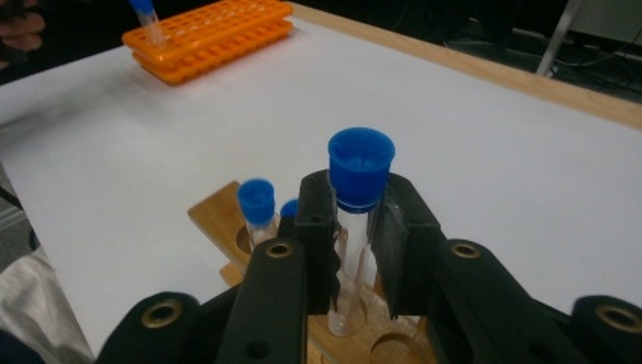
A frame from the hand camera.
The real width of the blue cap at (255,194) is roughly 1.4 centimeters.
